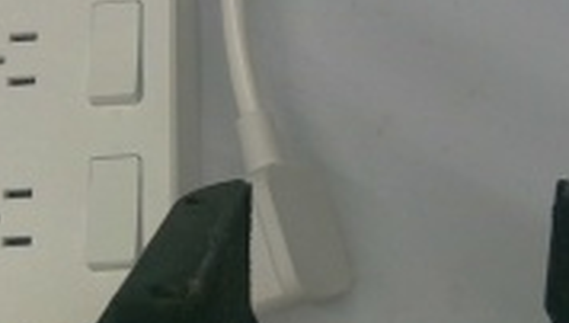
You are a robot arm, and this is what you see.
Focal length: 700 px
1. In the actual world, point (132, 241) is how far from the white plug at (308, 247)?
4.6cm.
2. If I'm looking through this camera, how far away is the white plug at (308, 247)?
17.5cm.
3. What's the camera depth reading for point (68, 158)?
19.0cm.
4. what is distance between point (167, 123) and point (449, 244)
8.5cm.
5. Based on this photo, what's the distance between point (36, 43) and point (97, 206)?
5.0cm.
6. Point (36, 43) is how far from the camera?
19.8cm.
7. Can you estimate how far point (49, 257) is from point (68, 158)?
2.7cm.
